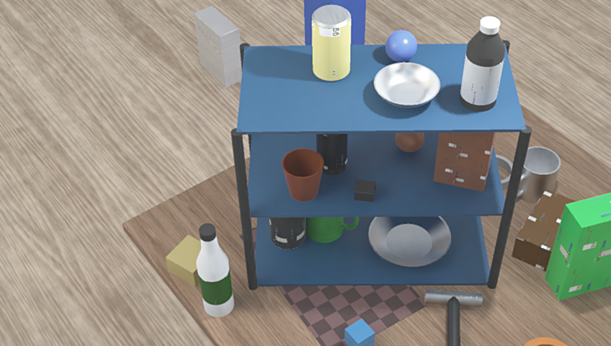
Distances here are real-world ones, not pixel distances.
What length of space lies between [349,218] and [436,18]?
2.309m

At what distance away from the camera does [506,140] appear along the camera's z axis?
2033mm

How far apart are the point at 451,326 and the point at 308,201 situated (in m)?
0.364

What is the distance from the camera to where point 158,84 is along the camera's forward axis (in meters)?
3.679

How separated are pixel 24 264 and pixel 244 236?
5.402 feet

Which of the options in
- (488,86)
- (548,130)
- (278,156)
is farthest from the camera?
(548,130)

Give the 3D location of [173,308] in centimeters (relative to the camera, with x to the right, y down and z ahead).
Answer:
(-44.0, 45.0, 287.1)

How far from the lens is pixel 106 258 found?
119.08 inches

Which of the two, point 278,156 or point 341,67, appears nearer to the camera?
point 341,67

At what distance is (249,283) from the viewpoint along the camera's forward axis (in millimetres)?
1732

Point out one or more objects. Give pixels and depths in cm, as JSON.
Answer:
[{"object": "bottle", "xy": [483, 67], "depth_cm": 139.7}, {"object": "box", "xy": [540, 231], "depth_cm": 175.2}]

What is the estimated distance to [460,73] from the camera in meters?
1.538

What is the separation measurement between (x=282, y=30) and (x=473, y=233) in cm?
228.4

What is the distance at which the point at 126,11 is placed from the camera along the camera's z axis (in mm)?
4056

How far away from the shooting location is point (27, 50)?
3.867 metres

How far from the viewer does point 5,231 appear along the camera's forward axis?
3123mm

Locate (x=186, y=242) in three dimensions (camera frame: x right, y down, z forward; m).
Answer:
(-0.244, 0.143, 1.776)

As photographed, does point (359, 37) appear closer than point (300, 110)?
No
